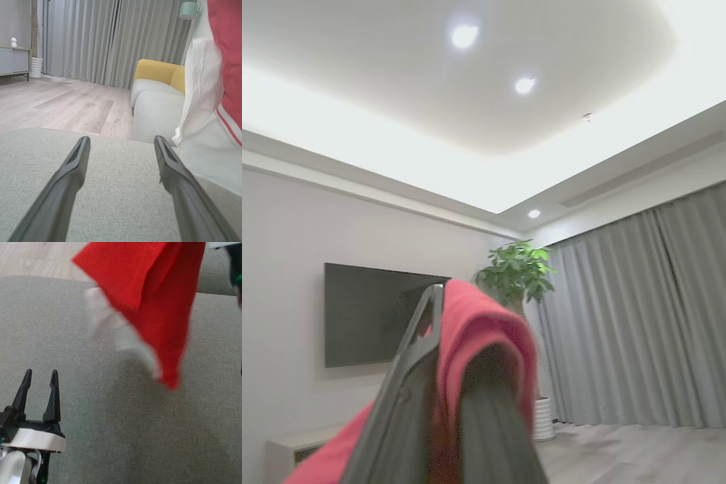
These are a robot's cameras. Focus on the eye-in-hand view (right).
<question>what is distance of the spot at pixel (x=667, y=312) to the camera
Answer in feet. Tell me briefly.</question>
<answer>Around 10.5 feet.</answer>
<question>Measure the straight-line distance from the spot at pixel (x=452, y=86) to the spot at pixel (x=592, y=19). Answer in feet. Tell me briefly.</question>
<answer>Close to 2.9 feet.</answer>
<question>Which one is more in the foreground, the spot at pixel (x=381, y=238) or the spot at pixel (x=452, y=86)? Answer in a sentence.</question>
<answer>The spot at pixel (x=452, y=86) is nearer the lens.</answer>
